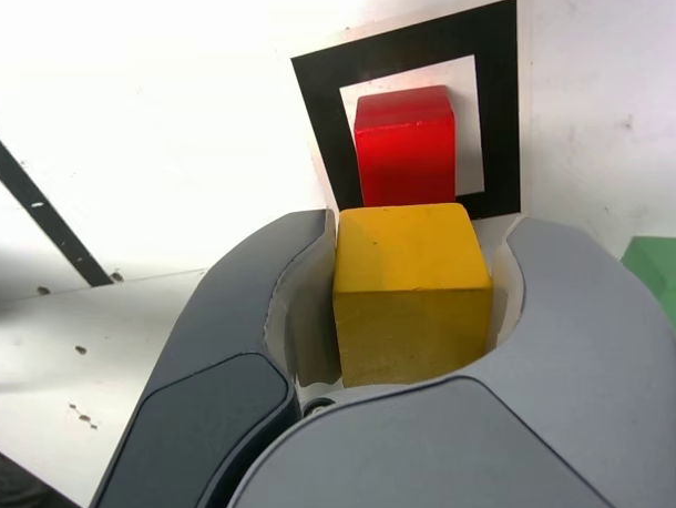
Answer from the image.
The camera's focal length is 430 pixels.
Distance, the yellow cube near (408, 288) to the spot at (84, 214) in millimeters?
235
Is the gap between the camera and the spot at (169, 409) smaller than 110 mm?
Yep.
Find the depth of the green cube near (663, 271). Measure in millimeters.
217
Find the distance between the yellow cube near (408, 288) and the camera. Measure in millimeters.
105
